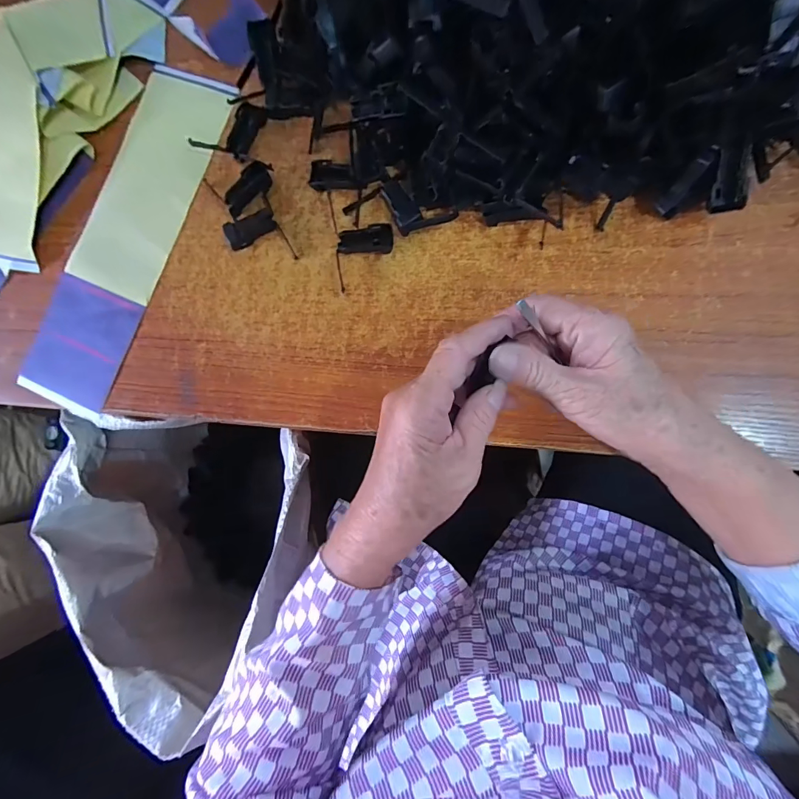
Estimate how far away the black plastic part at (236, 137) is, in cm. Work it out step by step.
Edges: (198, 148), (263, 106)
Actual span ≈ 7.0 cm
Apparent span = √((263 - 198)² + (148 - 106)²) = 77 px
Focal length ≈ 390 px
Depth = focal length · actual span / apparent span = 390 · 7.0 / 77 = 35.5 cm
